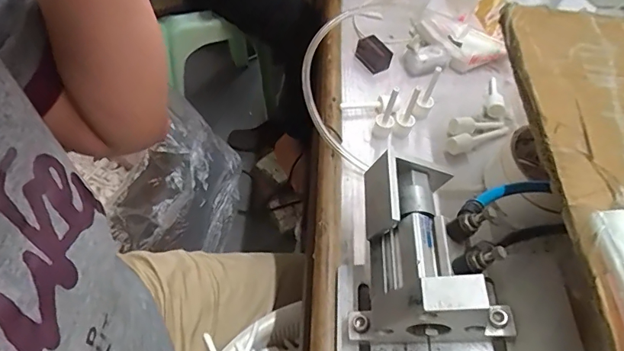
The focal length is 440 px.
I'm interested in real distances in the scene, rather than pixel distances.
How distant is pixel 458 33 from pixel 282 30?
2.030 feet

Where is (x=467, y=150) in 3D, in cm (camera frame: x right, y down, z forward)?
(16.2, -2.6, 45.9)

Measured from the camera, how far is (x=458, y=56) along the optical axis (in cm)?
51.0

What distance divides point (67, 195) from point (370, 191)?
202 mm

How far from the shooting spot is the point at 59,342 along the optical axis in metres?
0.21

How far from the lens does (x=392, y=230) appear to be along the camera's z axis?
1.006 ft

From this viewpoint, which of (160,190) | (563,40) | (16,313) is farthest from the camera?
(160,190)

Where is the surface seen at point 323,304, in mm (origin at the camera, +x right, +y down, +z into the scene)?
(9, 102, 348)

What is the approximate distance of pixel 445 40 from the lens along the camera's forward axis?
51.5 cm

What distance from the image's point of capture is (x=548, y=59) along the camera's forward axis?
325 mm

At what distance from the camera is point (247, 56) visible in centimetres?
145.2

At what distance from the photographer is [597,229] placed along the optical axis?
0.764 feet

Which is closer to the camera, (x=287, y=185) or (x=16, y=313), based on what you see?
(x=16, y=313)

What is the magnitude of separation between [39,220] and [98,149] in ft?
0.37

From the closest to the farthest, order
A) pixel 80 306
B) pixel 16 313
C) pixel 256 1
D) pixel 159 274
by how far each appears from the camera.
pixel 16 313 < pixel 80 306 < pixel 159 274 < pixel 256 1

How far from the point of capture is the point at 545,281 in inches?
12.60

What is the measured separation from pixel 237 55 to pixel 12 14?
4.178ft

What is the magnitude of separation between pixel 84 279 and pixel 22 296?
0.114 feet

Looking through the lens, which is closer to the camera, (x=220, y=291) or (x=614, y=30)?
(x=614, y=30)

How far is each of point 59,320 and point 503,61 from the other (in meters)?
0.51

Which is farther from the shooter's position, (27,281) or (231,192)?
(231,192)

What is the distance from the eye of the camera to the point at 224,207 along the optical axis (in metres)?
0.80

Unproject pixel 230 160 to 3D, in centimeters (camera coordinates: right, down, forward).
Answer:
(-14.9, -2.7, 80.8)
